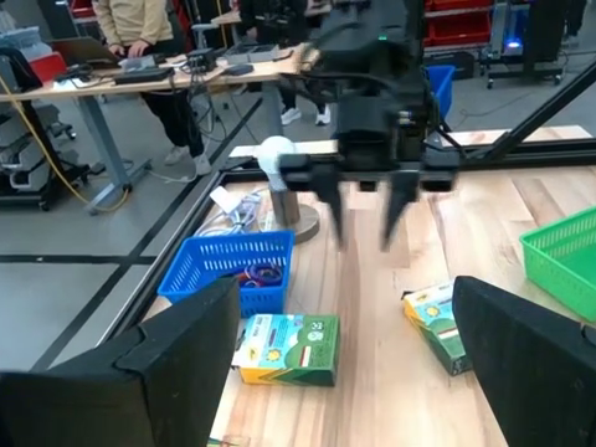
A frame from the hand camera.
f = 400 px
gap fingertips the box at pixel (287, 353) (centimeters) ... 31.9
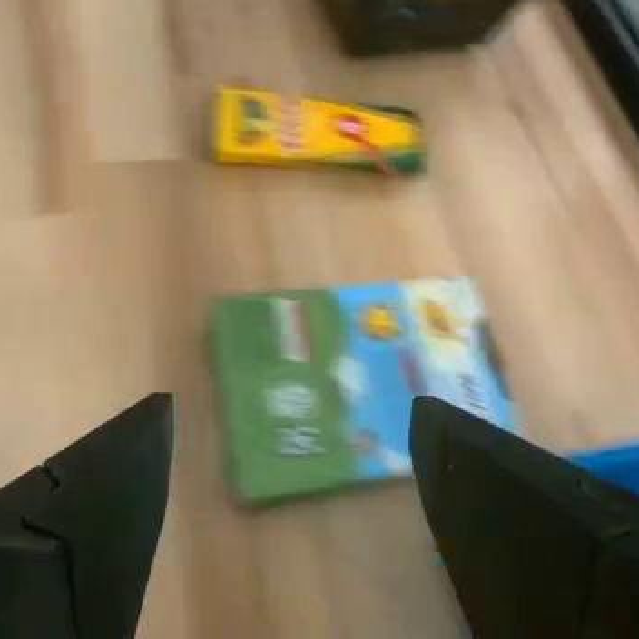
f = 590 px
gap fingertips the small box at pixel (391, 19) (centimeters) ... 25.0
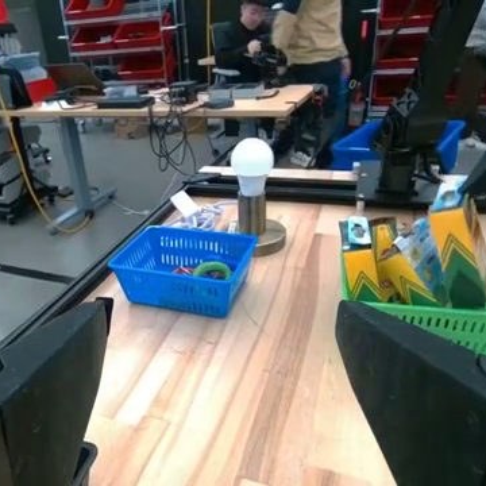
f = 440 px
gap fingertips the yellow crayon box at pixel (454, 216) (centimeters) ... 34.4
